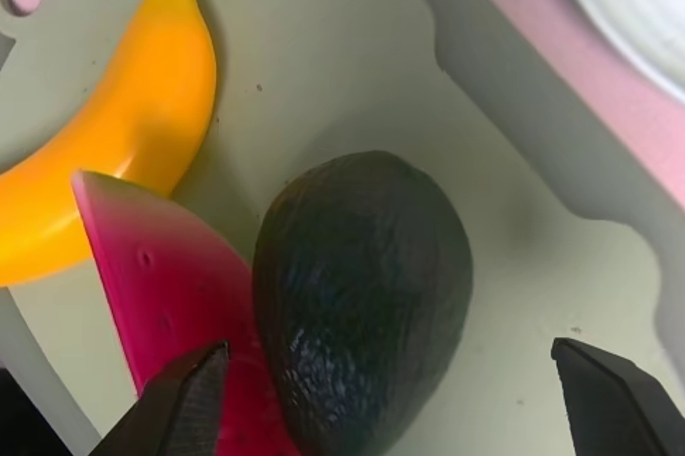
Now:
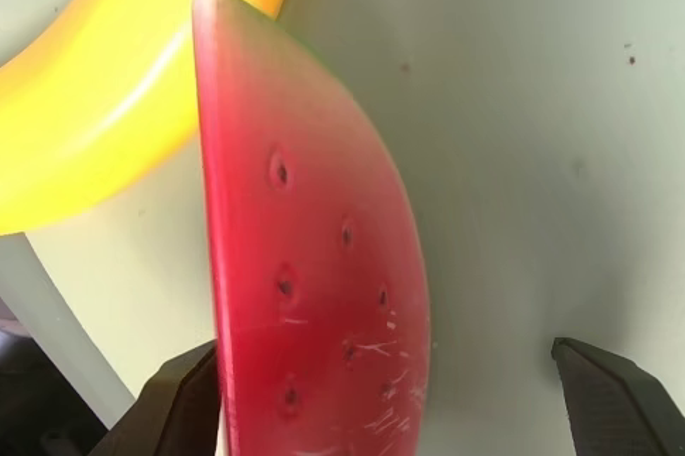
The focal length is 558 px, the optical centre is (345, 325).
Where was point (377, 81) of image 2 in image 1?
[266, 192]
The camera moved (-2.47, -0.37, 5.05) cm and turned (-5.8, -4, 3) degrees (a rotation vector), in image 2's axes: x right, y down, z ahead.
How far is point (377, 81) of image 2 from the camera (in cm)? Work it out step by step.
Match in image 1: (266, 192)
Lens distortion: small
Corrected for the turn = (266, 192) rotated by (5.8, 4, -3) degrees = (295, 135)
Shift in x = 295 - 377 = -82 px
Pixels from centre = 295 - 345 = -50 px
Depth = (focal length × move right - pixels from centre × move ahead) / shift = (558 × (-2.47) - (-50) × 5.05) / (-82) = (-1378.26 - (-252.5)) / (-82) = -1125.76 / (-82) = 13.7 cm
